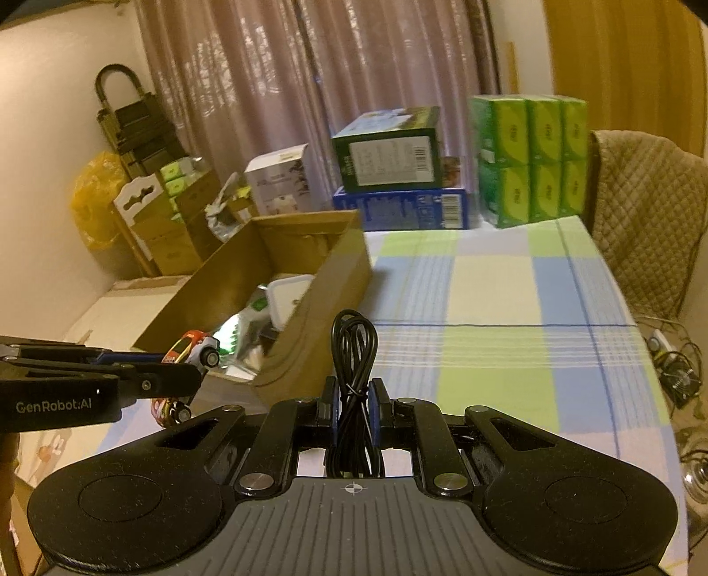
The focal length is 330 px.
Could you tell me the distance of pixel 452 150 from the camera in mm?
1441

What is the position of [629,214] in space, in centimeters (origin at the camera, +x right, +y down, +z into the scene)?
(67.9, -22.6, 57.5)

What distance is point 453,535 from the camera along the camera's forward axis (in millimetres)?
42

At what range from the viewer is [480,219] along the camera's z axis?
0.662m

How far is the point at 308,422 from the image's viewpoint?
8.8cm

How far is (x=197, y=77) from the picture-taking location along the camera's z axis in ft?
4.645

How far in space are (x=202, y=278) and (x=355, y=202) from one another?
1.157 feet

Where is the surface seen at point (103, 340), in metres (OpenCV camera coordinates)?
(-1.066, 0.144, 1.123)

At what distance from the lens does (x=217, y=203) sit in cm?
125.3

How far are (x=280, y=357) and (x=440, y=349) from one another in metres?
0.221

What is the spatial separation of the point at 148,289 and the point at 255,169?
1.022 meters

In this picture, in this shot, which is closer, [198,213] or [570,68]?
[570,68]

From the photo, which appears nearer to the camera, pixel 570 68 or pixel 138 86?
pixel 570 68

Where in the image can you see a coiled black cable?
[353, 355]

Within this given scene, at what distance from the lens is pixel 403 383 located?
0.405m

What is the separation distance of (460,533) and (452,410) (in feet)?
1.120

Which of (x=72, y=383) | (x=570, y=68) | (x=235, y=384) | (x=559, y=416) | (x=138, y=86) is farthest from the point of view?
(x=138, y=86)

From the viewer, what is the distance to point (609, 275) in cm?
45.3
